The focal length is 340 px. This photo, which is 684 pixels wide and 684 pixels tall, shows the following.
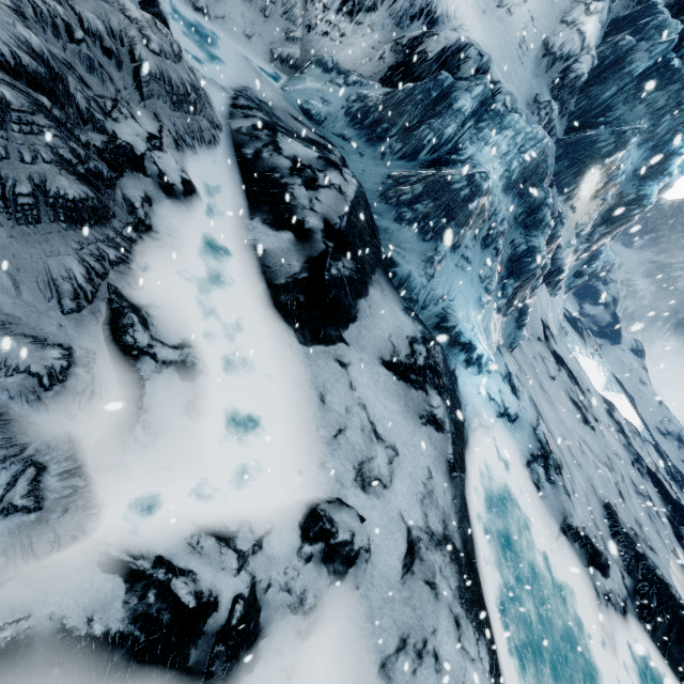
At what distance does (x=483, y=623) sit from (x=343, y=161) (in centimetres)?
1179

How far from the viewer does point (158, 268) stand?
502 centimetres

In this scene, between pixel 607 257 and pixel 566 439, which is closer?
pixel 566 439

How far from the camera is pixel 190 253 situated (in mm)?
5605

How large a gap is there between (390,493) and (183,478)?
126 inches

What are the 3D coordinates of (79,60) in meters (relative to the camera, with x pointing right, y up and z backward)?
(-3.89, 4.18, -5.07)

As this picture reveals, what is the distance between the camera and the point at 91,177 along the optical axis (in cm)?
431

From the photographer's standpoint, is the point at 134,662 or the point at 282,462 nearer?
the point at 134,662

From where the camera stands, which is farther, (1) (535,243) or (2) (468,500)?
(1) (535,243)

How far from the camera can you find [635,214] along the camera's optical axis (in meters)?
24.3

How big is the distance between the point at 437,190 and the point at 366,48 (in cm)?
697

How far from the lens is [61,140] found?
386 centimetres

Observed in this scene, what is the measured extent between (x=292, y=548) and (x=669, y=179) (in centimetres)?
3413

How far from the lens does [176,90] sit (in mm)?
6395

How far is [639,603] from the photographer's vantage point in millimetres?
11156

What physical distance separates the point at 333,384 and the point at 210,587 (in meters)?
3.38

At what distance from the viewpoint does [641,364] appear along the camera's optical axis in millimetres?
51375

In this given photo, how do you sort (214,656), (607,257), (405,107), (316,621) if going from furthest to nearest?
(607,257) → (405,107) → (316,621) → (214,656)

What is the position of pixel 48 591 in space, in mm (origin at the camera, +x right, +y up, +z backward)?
(-2387, -2031, -2783)

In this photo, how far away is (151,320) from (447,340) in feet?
26.6

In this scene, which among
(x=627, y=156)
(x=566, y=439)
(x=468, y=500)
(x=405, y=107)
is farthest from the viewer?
(x=627, y=156)

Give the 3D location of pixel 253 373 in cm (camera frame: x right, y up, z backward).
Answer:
(-139, -50, -540)

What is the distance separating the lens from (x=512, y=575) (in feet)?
25.5
